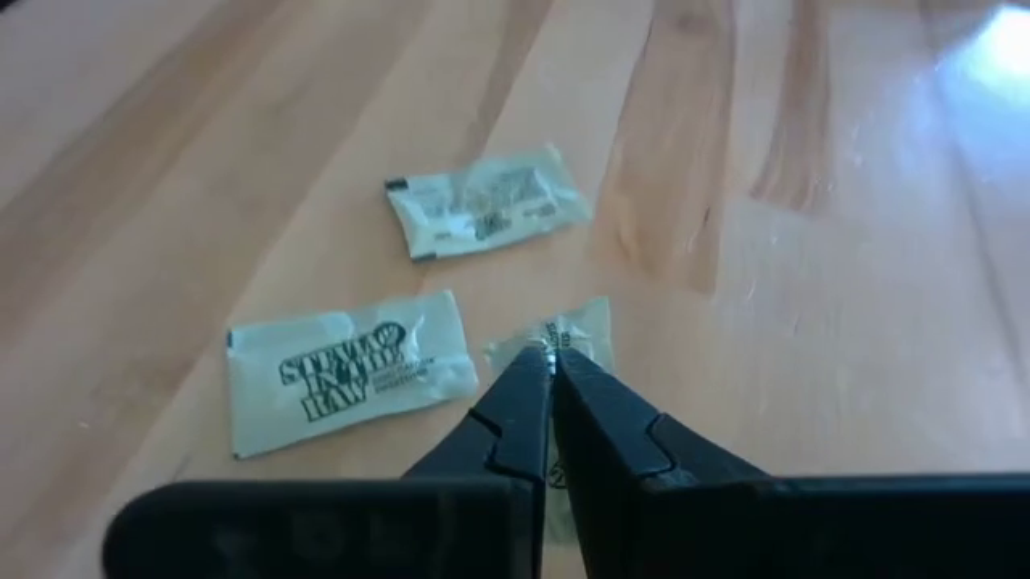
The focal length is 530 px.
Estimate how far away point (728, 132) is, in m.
0.207
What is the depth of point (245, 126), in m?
0.178
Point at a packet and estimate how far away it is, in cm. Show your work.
Location: (333, 369)
Opposite edges: (231, 395), (462, 330)
Span in pixels = sqrt((462 - 231)^2 + (395 - 330)^2) = 240 px
Physical span: about 6.1 cm
Depth = focal length * physical span / span in pixels = 530 * 6.1 / 240 = 13.5 cm
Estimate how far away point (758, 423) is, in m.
0.146
